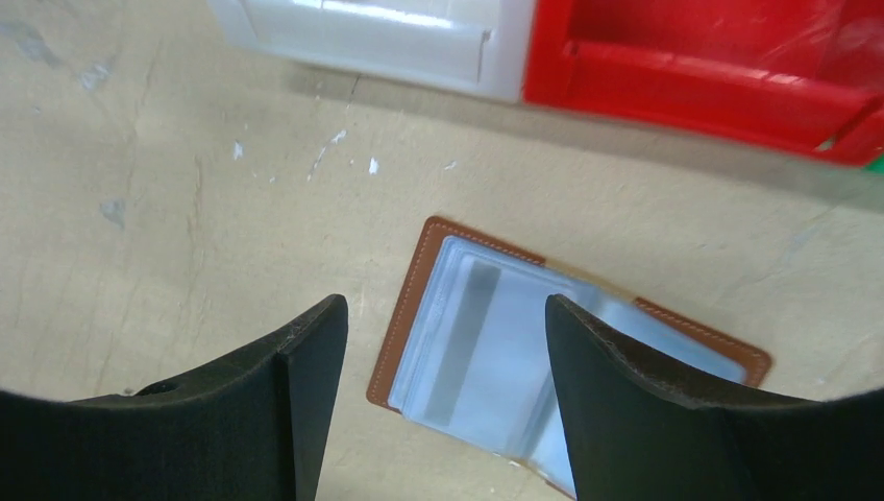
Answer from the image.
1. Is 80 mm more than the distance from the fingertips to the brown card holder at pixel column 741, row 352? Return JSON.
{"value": false}
